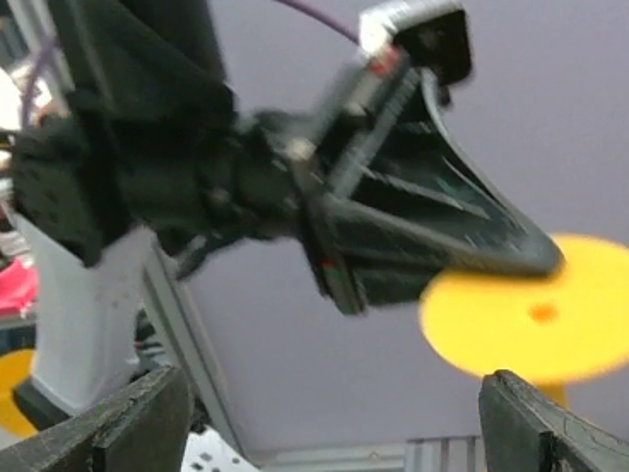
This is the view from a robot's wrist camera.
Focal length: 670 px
Q1. Estimate how far from the lens the surface at x=450, y=337 is. [metres] Roughly is fine.
A1. 0.21

Q2. How far is the surface at x=349, y=433 located from the surface at x=182, y=312, in metres? Roughly is fine.
A2. 0.25

Q3. Depth reading at the surface at x=182, y=312, in metres? Roughly is fine.
A3. 0.70

Q4. Which of the surface at x=349, y=433 and the surface at x=493, y=212 is the camera farther from?
A4. surface at x=349, y=433

Q5. How far is the surface at x=318, y=377 from me, looking through this camera, in metres? Roughly is fine.
A5. 0.75

Q6. Which object has the greater depth, the surface at x=301, y=192 or the surface at x=257, y=214?
A6. surface at x=257, y=214

